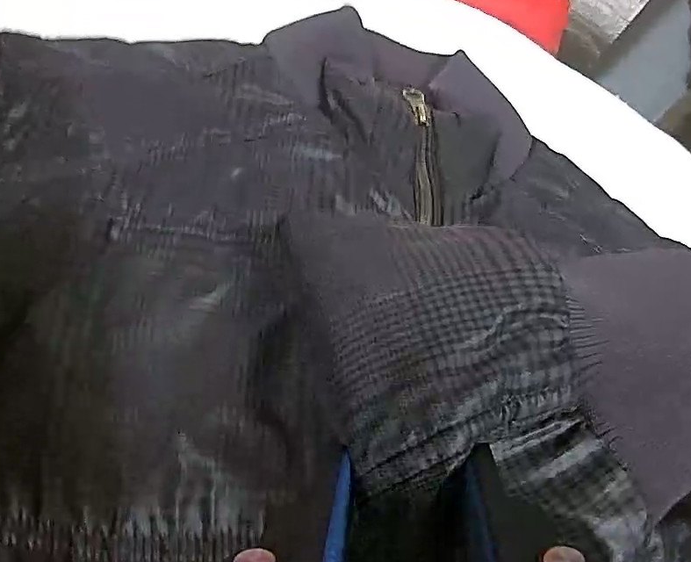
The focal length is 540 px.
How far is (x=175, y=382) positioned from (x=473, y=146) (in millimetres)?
209

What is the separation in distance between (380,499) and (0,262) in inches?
5.51

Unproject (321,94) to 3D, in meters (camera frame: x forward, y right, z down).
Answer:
(0.263, -0.013, -0.095)

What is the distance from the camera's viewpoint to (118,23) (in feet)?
0.864

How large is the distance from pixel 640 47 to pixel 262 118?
0.941m

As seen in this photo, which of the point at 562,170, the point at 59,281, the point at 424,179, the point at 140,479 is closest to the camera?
the point at 140,479

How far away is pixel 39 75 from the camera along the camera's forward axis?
0.201m

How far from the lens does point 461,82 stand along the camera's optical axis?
330 millimetres

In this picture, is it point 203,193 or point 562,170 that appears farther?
point 562,170

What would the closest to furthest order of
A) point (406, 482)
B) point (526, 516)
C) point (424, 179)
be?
point (526, 516) → point (406, 482) → point (424, 179)

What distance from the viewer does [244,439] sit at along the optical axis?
0.149 meters

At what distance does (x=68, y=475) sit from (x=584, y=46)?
98.7 centimetres

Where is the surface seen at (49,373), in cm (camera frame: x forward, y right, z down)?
(14.0, -8.7, 2.5)

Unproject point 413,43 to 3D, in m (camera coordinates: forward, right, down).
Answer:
(0.381, 0.048, -0.181)

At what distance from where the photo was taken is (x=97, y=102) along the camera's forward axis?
0.682 ft

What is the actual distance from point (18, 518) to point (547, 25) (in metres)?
0.742

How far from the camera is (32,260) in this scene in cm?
15.7

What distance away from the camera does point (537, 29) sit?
62.1 centimetres

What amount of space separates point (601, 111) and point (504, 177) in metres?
0.317

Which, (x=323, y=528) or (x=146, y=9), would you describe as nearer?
(x=323, y=528)

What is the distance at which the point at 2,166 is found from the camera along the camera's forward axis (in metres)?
0.172

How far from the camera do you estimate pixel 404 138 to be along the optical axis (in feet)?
0.863

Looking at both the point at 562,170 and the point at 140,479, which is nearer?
the point at 140,479
